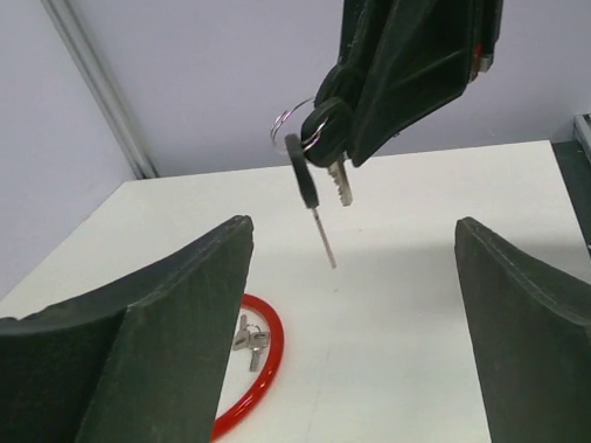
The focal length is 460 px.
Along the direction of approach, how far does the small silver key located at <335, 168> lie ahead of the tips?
2 in.
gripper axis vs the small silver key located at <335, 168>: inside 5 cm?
yes
